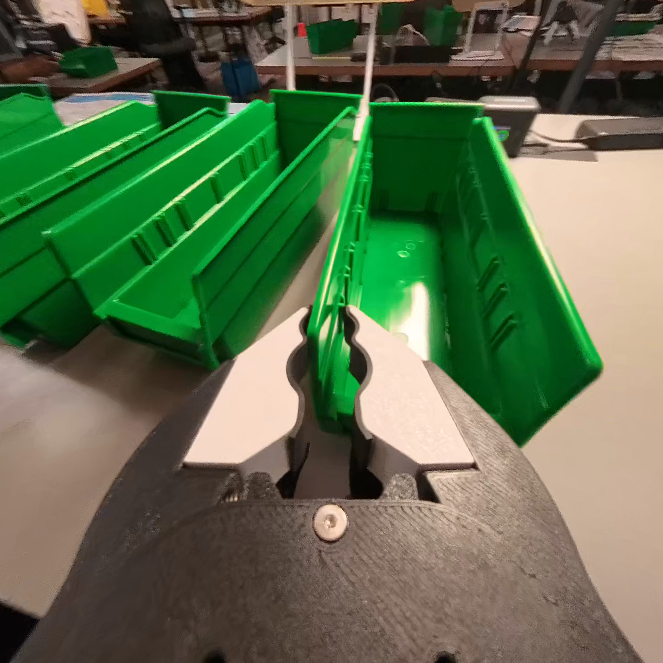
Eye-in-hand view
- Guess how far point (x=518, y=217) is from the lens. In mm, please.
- ~155 mm
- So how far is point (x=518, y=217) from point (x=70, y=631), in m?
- ~0.212 m
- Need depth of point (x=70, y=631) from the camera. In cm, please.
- ~4.1 cm
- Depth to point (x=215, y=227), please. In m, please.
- ~0.268 m
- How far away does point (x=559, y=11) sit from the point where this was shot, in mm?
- ~1229 mm
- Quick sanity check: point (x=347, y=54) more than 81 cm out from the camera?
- yes
